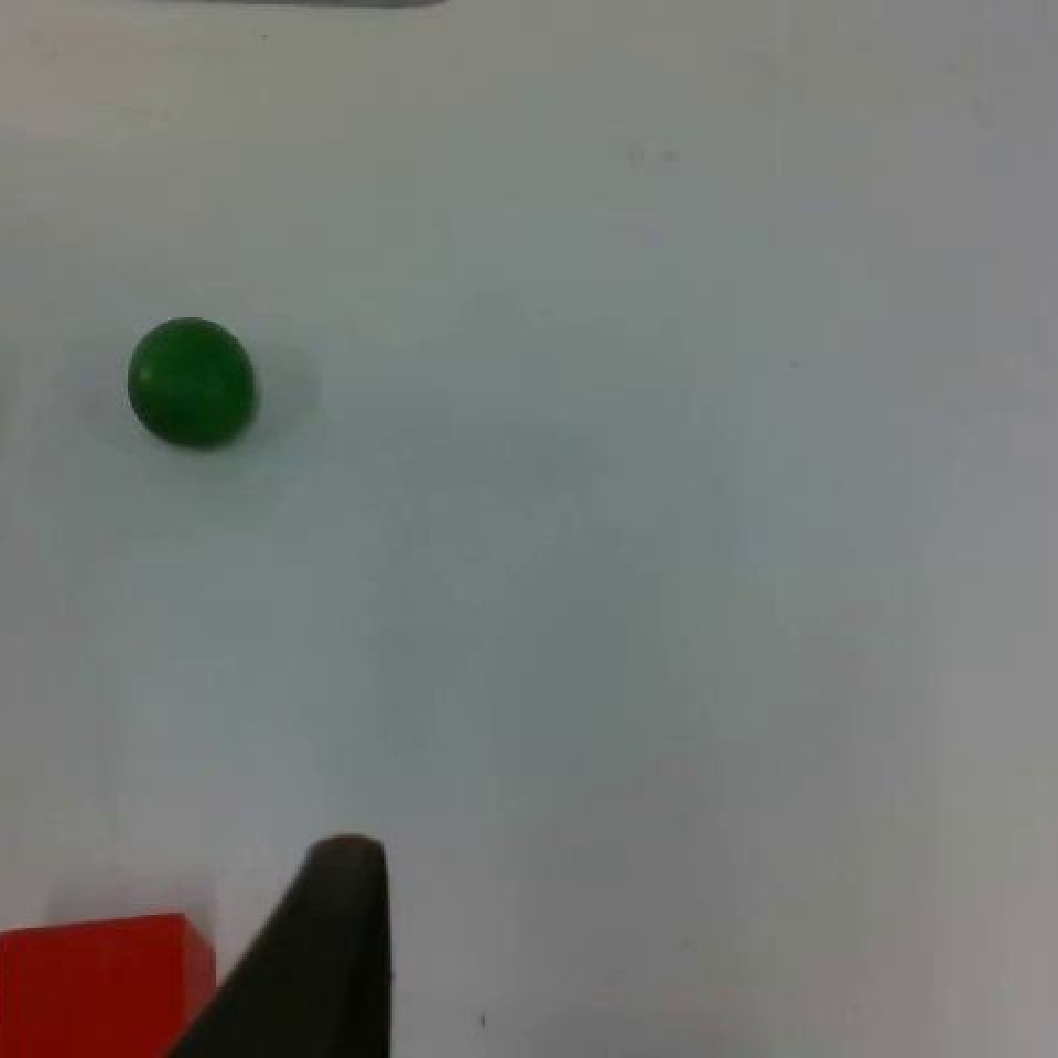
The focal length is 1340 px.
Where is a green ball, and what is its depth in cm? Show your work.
Pixel: (192, 386)
Opposite edges: (192, 318), (192, 446)
Size in the image = 446 - 318 = 128 px
Real size: about 4.4 cm
Depth = focal length * real size / size in the image = 1340 * 4.4 / 128 = 46.1 cm
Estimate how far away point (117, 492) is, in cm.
47.4
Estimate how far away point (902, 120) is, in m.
0.549
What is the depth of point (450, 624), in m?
0.446
